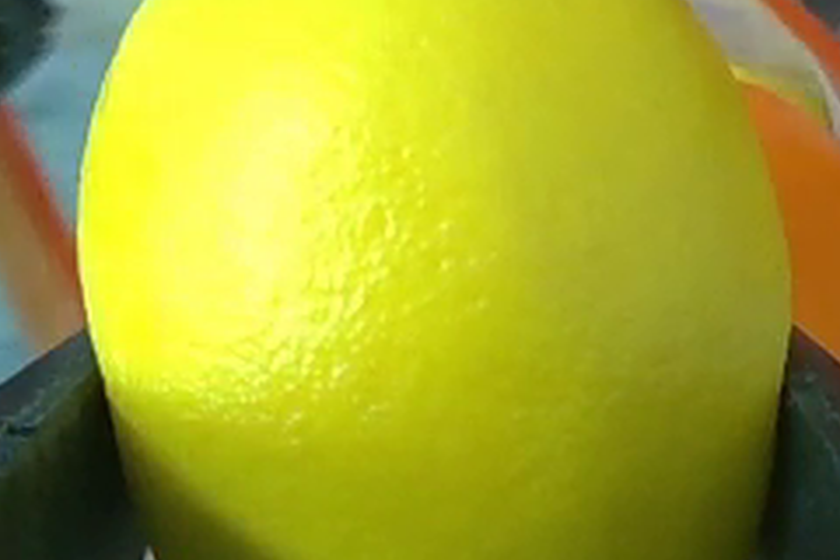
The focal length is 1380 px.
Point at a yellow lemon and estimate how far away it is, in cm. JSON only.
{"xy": [435, 250], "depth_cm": 10.4}
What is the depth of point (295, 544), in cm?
10.9
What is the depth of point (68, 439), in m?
0.114
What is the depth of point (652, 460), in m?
0.110
